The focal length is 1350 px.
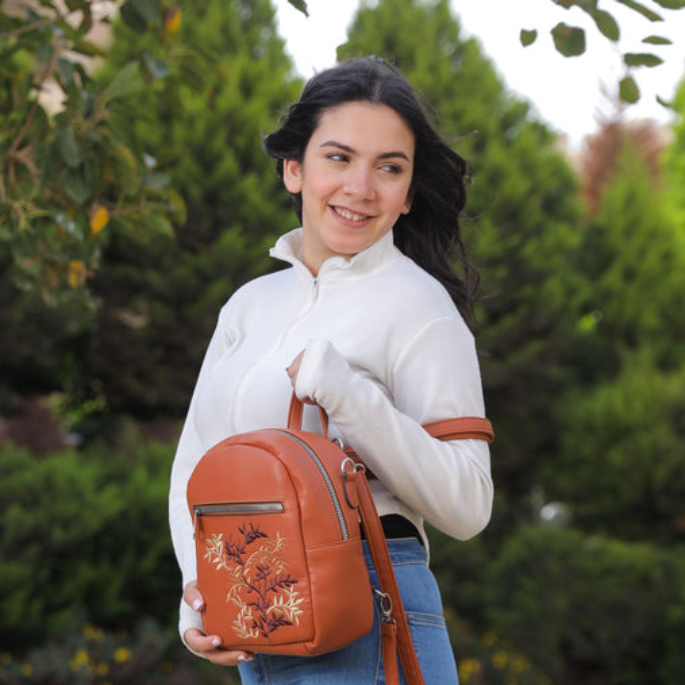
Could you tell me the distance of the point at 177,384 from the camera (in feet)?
30.7

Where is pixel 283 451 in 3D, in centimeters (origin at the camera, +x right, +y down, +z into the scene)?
(-9, 16, 197)

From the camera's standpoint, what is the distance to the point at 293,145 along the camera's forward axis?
2477 millimetres

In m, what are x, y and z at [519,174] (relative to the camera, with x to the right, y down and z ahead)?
(1.35, -1.27, 10.35)

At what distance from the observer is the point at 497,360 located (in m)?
10.3

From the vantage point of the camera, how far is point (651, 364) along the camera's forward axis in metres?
11.5

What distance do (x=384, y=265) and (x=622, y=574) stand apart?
853 centimetres

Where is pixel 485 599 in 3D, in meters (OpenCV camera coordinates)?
(1.08, 1.94, 10.18)

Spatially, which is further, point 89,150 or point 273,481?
point 89,150

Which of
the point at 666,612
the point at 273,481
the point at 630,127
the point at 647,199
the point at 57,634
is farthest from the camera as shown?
the point at 630,127

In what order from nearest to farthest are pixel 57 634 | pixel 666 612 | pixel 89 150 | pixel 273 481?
pixel 273 481 < pixel 89 150 < pixel 57 634 < pixel 666 612

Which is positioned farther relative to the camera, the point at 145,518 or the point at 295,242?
the point at 145,518

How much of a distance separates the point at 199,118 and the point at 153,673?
12.4 ft

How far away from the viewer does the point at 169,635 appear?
8.63 metres

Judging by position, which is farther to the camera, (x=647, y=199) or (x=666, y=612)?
(x=647, y=199)

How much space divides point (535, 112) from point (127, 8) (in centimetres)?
764

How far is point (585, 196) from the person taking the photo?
15859mm

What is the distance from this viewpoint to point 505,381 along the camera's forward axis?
10353mm

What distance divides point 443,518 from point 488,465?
136mm

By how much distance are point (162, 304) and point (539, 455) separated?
3736mm

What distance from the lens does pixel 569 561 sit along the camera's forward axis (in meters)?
10.4

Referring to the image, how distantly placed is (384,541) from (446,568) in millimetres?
8204

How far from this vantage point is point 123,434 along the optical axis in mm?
9953
